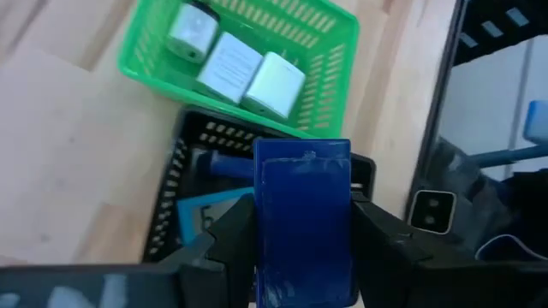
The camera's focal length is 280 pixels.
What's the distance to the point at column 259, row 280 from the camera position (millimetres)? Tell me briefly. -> That's 87 millimetres.
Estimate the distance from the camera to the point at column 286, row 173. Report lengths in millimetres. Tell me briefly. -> Looks like 89 millimetres.
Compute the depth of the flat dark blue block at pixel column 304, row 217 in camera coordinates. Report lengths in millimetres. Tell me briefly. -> I'd estimate 87 millimetres.
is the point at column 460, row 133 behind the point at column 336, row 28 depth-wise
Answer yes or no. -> yes
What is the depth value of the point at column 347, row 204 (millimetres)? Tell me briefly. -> 93 millimetres.
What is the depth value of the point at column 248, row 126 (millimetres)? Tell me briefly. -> The depth is 181 millimetres.
